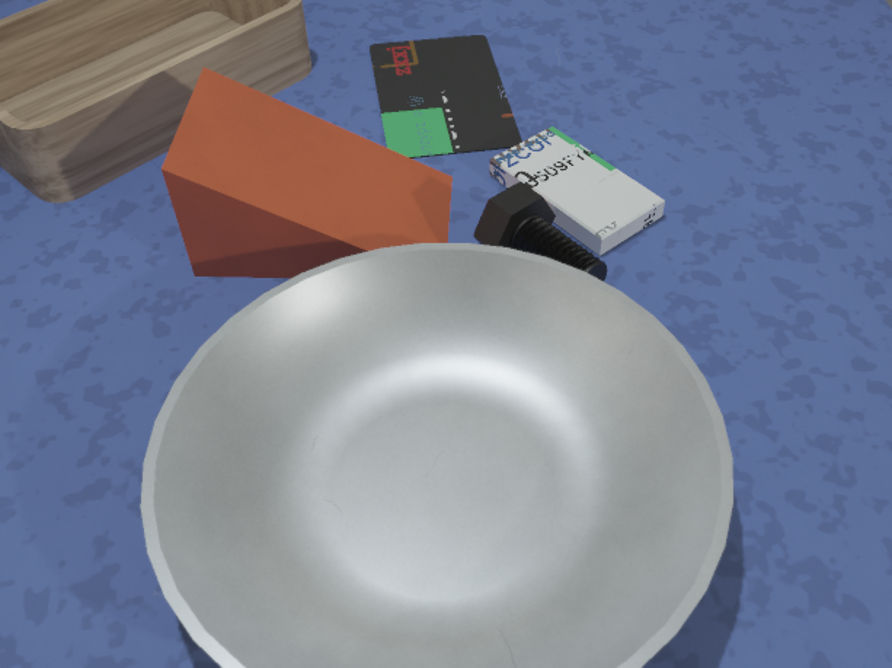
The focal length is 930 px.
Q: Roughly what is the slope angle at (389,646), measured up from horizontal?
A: 24 degrees
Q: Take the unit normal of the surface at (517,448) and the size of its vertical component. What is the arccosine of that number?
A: 0 degrees
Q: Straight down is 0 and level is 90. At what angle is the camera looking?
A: 42 degrees
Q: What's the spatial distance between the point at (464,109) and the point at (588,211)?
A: 3.4 inches
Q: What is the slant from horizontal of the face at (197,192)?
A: 89 degrees
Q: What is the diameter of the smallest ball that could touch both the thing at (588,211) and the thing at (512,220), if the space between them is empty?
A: 0.3 inches
